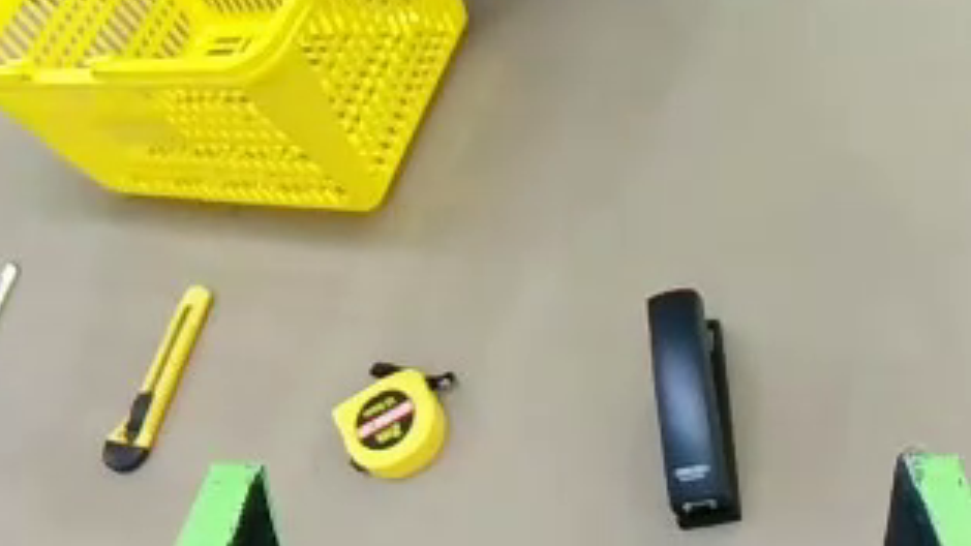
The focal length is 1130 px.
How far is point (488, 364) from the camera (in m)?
0.657
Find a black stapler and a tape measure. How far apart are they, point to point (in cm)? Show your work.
Black stapler: pixel (687, 352), depth ≈ 56.0 cm
Tape measure: pixel (392, 423), depth ≈ 63.3 cm
Offset across the image ≈ 17.1 cm
Depth offset = 63.3 - 56.0 = 7.3 cm
Straight-line distance = sqrt(offset across the image^2 + depth offset^2) = sqrt(17.1^2 + 7.3^2) = 18.6 cm
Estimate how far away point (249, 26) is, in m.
0.961
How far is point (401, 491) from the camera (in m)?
0.619
